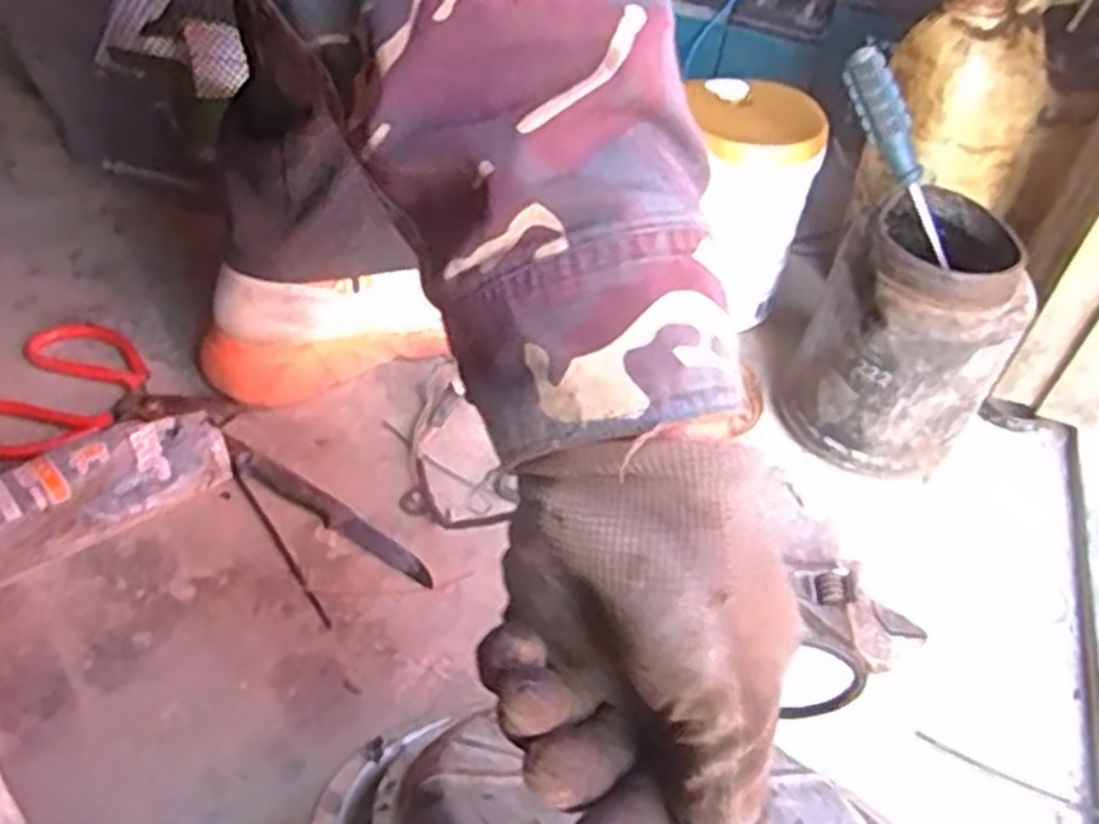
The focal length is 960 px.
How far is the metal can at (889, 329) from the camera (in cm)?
69.0
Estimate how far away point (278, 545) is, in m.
0.624
